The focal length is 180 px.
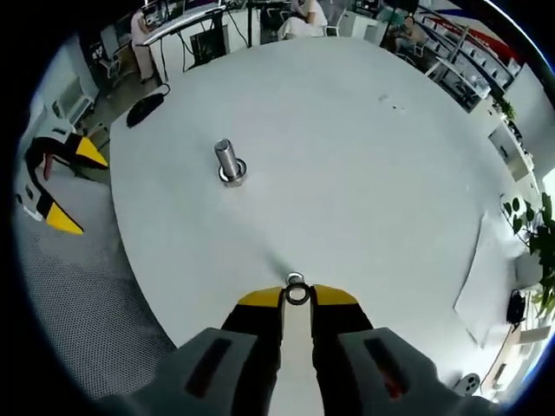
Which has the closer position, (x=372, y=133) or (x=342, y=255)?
(x=342, y=255)

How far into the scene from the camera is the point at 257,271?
0.195 meters

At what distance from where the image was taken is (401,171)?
10.43 inches

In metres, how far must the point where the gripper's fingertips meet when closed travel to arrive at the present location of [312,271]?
0.075

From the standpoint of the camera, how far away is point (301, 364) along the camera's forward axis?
0.506 ft

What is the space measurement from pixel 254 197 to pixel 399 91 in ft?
1.682

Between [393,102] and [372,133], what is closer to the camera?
[372,133]

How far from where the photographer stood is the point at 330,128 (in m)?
0.286

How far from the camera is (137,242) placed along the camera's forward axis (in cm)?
19.2

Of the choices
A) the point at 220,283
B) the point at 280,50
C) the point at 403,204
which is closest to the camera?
the point at 220,283

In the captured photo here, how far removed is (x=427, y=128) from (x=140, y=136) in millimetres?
658

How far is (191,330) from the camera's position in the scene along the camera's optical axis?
15.9cm

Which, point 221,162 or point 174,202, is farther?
point 174,202

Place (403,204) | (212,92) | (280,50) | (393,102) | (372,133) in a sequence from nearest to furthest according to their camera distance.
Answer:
(403,204) → (372,133) → (212,92) → (393,102) → (280,50)

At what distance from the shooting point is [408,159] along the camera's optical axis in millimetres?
277

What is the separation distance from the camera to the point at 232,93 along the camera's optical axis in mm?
315

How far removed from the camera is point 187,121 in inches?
11.00

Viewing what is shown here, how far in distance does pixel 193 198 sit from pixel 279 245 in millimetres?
131

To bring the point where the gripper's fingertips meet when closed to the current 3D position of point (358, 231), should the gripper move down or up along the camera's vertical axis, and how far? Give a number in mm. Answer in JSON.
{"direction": "up", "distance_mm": 24}

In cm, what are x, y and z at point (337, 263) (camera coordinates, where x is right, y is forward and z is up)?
(5.6, 20.4, -6.7)

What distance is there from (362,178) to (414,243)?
127 millimetres

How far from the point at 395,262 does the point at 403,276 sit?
0.95 inches

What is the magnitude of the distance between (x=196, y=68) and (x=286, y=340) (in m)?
0.665

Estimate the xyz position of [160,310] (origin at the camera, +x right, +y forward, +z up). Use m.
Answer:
(-0.166, 0.162, -0.133)

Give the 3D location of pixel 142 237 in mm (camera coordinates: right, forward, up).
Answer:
(-210, 195, -44)

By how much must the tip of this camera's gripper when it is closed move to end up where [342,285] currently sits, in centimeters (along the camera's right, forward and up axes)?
(5.0, 6.7, -3.7)

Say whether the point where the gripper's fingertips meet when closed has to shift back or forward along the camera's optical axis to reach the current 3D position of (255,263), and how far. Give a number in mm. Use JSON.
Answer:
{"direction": "forward", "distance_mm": 70}
